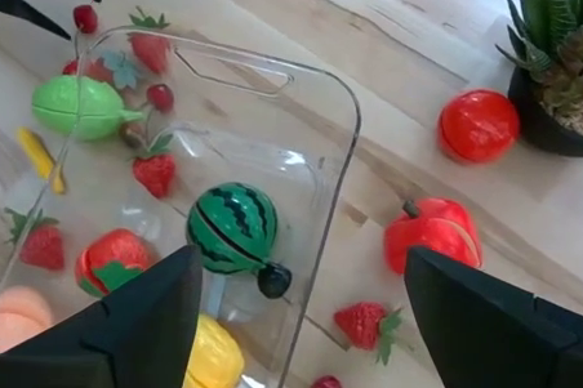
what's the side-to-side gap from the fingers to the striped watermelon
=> 1.5 inches to the left.
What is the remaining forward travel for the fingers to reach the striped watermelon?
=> 5.4 inches.
